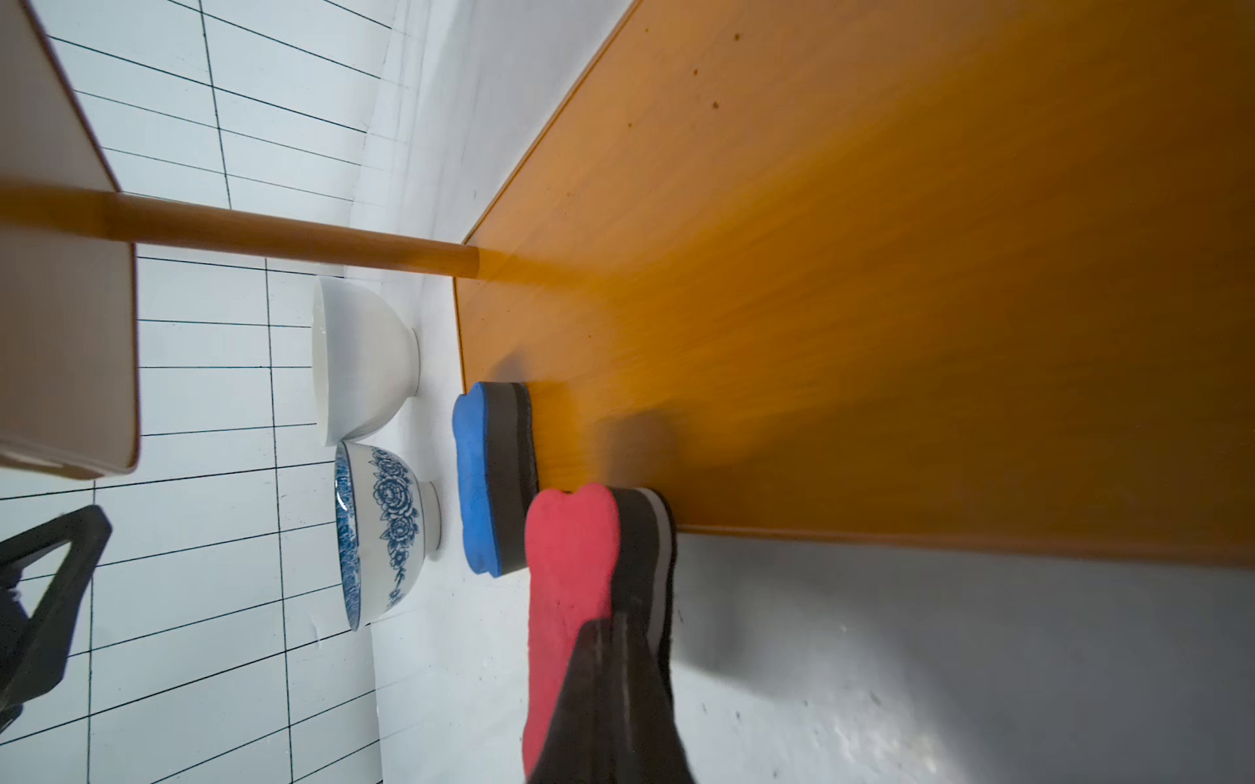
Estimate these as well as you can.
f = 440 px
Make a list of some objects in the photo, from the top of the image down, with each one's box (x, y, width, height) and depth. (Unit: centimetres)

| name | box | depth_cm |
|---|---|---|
| white bowl | [311, 277, 109, 169] | 30.5 |
| blue eraser | [452, 382, 87, 196] | 17.2 |
| blue floral bowl | [335, 442, 106, 188] | 27.3 |

